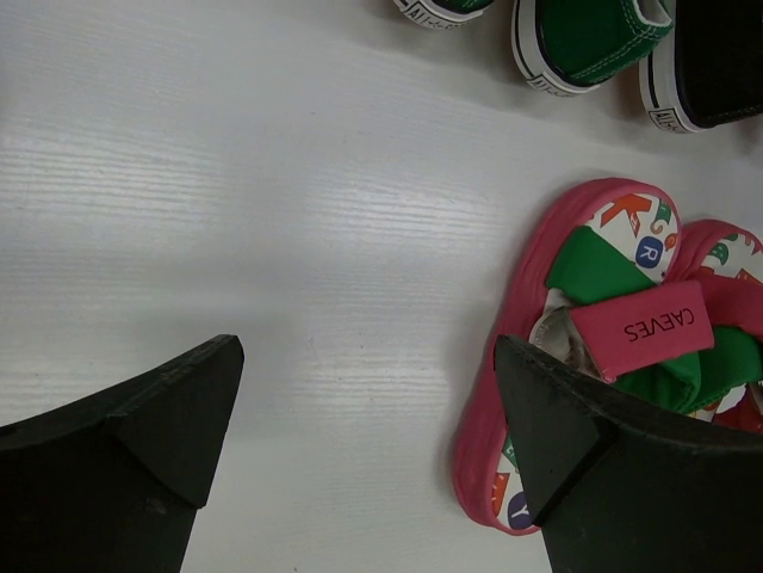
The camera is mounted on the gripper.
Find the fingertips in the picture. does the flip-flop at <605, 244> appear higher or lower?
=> In the picture, the flip-flop at <605, 244> appears higher than the fingertips.
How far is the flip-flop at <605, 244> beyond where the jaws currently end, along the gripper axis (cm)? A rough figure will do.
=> I'd say 12 cm.
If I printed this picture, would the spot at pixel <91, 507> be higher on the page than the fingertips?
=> No.
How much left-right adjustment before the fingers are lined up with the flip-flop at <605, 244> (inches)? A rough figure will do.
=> It comes to 6 in to the right.
